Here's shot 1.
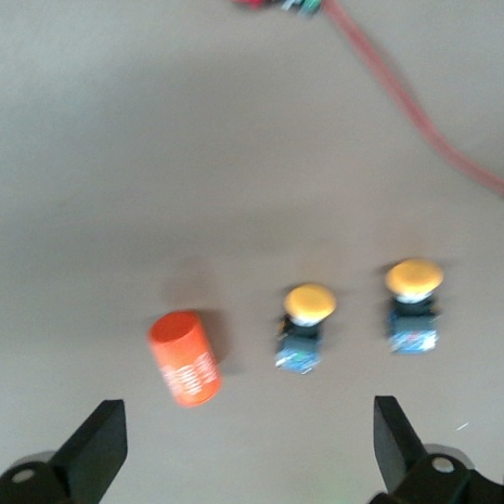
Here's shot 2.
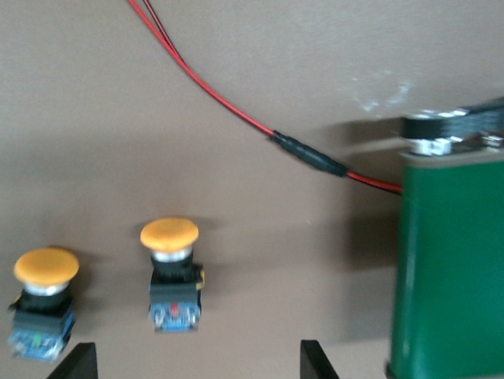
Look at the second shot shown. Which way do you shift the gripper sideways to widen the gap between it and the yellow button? Right
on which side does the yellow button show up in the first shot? Right
